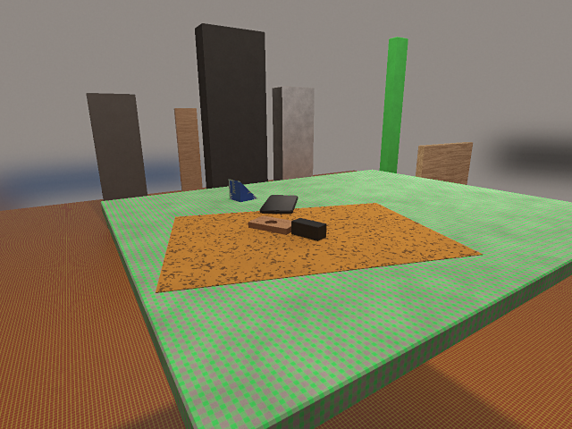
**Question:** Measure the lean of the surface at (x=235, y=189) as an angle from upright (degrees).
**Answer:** Approximately 0 degrees

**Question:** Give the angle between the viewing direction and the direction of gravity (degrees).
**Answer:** Approximately 74 degrees

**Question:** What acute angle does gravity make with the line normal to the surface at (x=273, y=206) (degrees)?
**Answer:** Approximately 1 degree

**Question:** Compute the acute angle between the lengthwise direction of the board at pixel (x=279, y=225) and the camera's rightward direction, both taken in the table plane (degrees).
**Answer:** Approximately 30 degrees

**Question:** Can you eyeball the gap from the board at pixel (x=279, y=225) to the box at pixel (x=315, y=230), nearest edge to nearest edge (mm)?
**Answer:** Approximately 6 mm

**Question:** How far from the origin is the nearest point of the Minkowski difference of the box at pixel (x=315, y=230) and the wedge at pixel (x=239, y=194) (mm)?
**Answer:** Approximately 259 mm

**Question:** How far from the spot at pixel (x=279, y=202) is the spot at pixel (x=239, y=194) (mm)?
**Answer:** Approximately 105 mm

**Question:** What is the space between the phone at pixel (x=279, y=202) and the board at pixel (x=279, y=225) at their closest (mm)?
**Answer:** Approximately 52 mm

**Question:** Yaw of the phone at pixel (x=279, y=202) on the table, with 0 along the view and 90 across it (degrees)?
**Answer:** Approximately 7 degrees

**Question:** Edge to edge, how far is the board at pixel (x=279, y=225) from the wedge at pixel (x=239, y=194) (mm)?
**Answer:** Approximately 173 mm

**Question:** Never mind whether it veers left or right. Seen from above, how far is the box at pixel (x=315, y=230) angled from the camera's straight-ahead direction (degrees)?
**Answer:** Approximately 50 degrees

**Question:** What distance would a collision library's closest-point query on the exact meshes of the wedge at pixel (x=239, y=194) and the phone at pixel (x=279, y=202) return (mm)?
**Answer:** Approximately 30 mm

